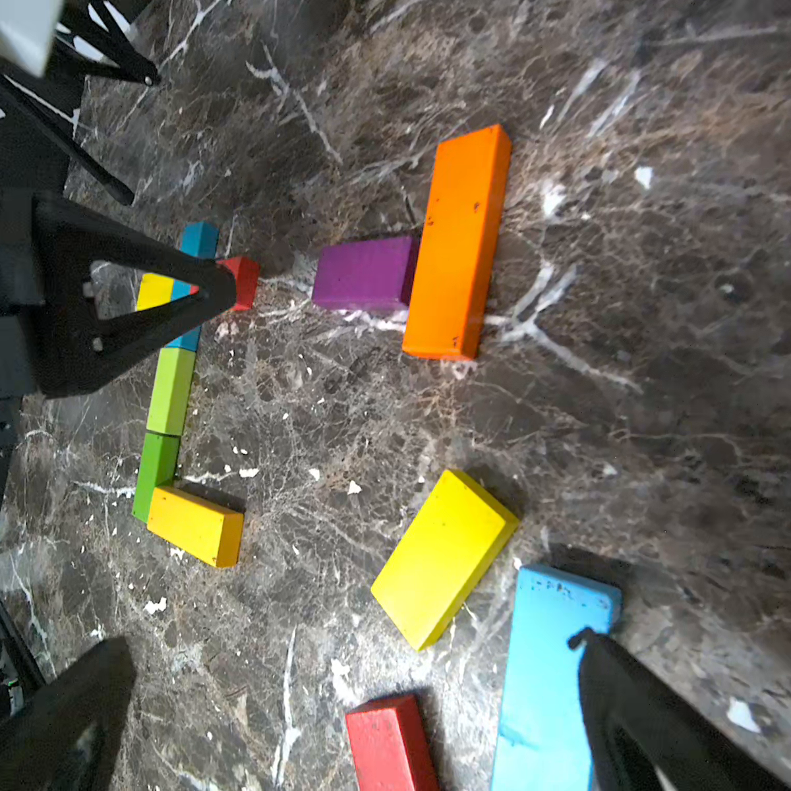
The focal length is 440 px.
how much do we shift the wrist sideways to center the fingers on the cyan bar @ column 548, row 677
A rough figure will do.
6 centimetres right
From where this photo was taken, how far away is the loose yellow bar @ column 445, row 555? A rough figure will do.
17 centimetres
The red-orange bar @ column 386, row 743: left or right of the hand?
right
For alignment with the cyan bar @ column 548, row 677, how much vertical motion in the tool frame does the gripper need? A rough figure will do.
5 centimetres down
With a tolerance of 2.1 centimetres, is the gripper pointed at the loose yellow bar @ column 445, row 555?
no
